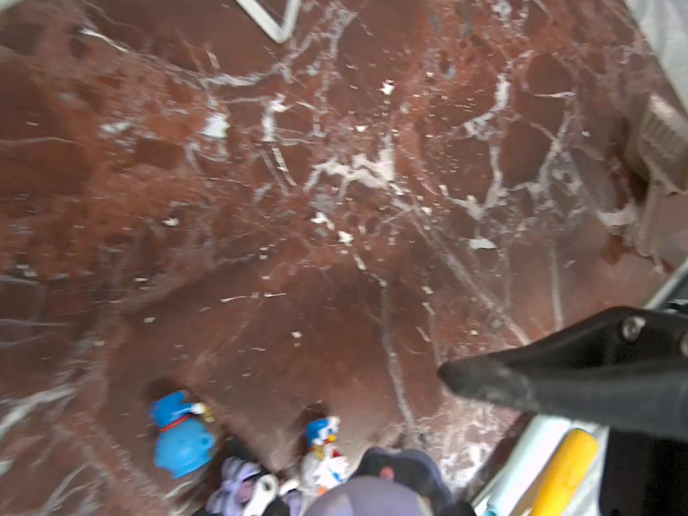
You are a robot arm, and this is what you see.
So how much further back is the spot at pixel [319, 98] than the spot at pixel [231, 375], then?
A) 0.281 m B) 0.145 m C) 0.075 m D) 0.546 m
-> C
So how much further back is the spot at pixel [573, 306] than the spot at pixel [107, 115], then?
A) 0.311 m B) 0.172 m C) 0.053 m D) 0.095 m
-> D
What's the spatial distance between the spot at pixel [319, 98] and the spot at pixel [573, 306]?
A) 0.304 m B) 0.591 m
-> A
Guess how far the spot at pixel [451, 195] is from the lens.
A) 1.759 m B) 0.394 m C) 0.833 m D) 0.187 m
-> B
What distance separates the spot at pixel [184, 46] from the camera?
A) 0.209 m B) 0.347 m
-> B
Quick sanity check: the spot at pixel [392, 325] more than 0.2 m out from the camera?
A) Yes B) No
-> A
Could you tell me how far apart the spot at pixel [231, 375] and the spot at pixel [392, 325] really are?
A) 0.083 m B) 0.035 m C) 0.128 m D) 0.054 m
-> C
